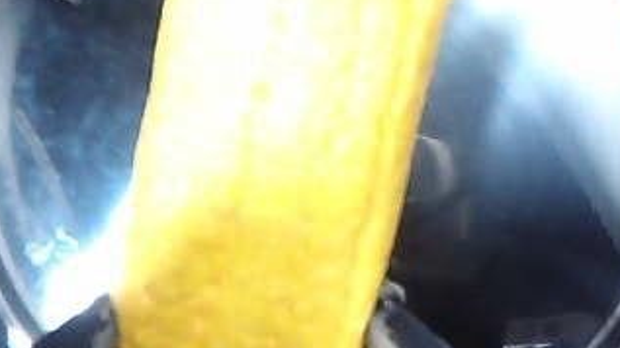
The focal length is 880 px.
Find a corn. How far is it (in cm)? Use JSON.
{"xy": [292, 87], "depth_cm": 10.7}
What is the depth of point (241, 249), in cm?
11.0
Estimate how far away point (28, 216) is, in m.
0.187
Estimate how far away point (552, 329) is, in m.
0.175
